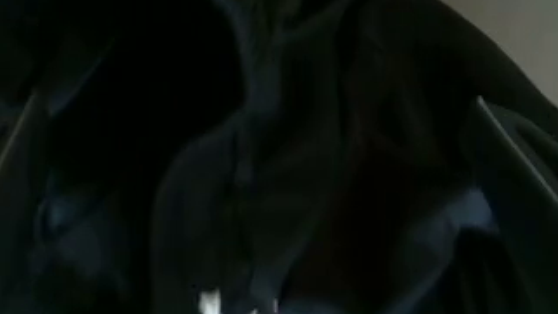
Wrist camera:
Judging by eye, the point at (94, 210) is 7.9 in from the camera.
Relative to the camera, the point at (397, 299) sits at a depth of 10.0 in.
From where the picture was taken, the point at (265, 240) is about 9.2 in away.
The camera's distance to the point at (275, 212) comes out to 9.4 in.
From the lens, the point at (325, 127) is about 10.6 in away.
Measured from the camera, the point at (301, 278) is 9.9 in away.
